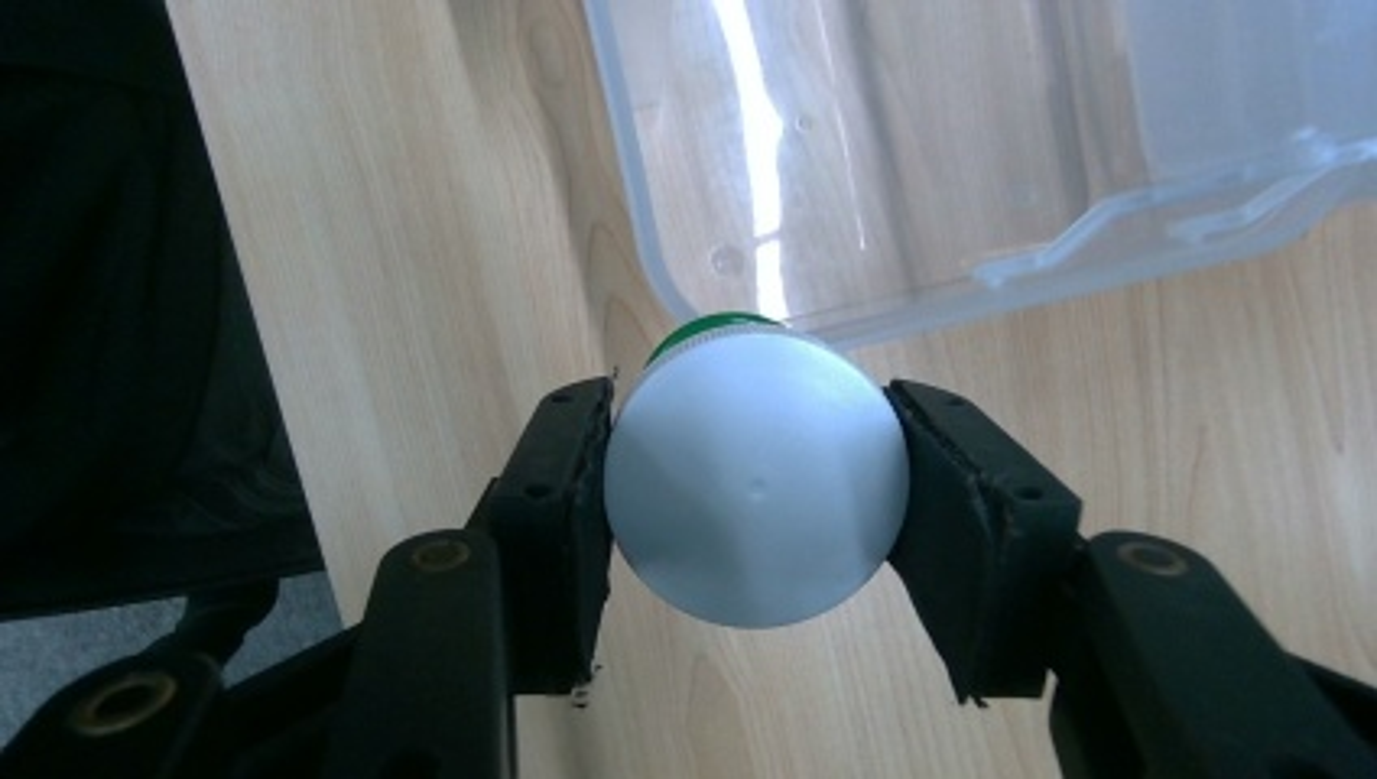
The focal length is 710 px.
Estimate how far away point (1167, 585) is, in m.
0.062
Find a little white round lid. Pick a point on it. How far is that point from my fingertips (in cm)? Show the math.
Where the fingertips would meet: at (743, 430), depth ≈ 11.2 cm
Little white round lid: at (758, 456), depth ≈ 8.8 cm
Forward = object depth - fingertip depth = 8.8 - 11.2 = -2.4 cm
Right of the fingertips ≈ 0.0 cm
Down from the fingertips ≈ 0.2 cm
Distance = √(forward² + right² + down²) = √((-2.4)² + 0.0² + 0.2²) = 2.4 cm
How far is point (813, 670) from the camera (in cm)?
28.7
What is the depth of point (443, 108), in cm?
26.2
